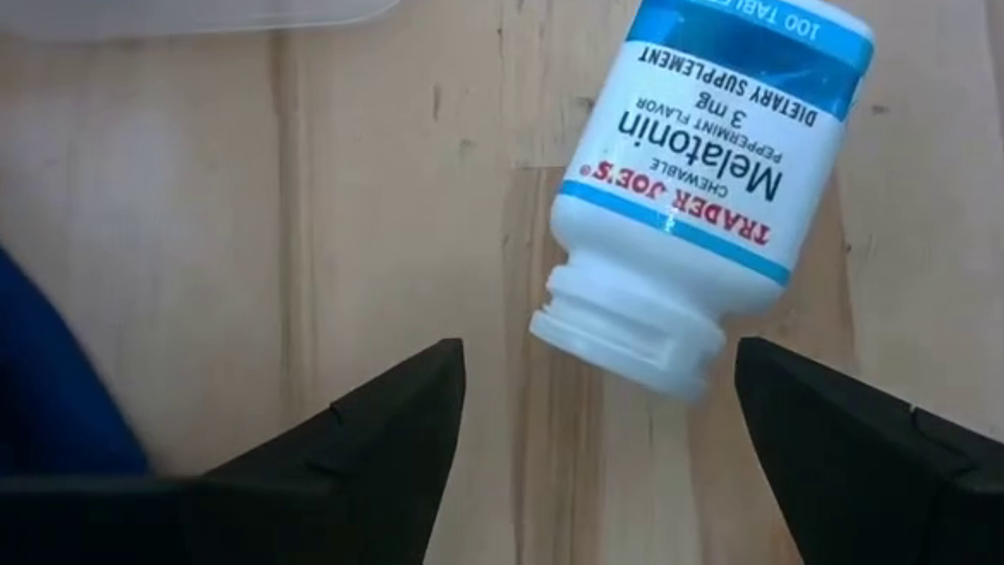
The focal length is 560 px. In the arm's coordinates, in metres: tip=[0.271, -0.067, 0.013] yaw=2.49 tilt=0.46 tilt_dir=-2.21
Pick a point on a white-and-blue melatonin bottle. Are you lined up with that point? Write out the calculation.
White-and-blue melatonin bottle: at (701, 181)
Where the gripper would land: (605, 357)
Error right in the picture ≈ 0.017 m
Error up in the picture ≈ 0.033 m
Picture right, in the arm's axes = (cos(yaw), sin(yaw)) = (cos(2.49), sin(2.49)) = (-0.795, 0.606)
Picture up, in the arm's axes = (-sin(yaw), cos(yaw)) = (-0.606, -0.795)
Move = error right × picture right + error up × picture up = 0.017 × (-0.795, 0.606) + 0.033 × (-0.606, -0.795) = (-0.034, -0.016) m
New position = tip + move = (0.271, -0.067) + (-0.034, -0.016) = (0.237, -0.083) m
Length of the move = √((-0.034)² + (-0.016)²) = 0.038 m
Lined up (within 0.02 m)? 0.038 ≥ 0.02, so no
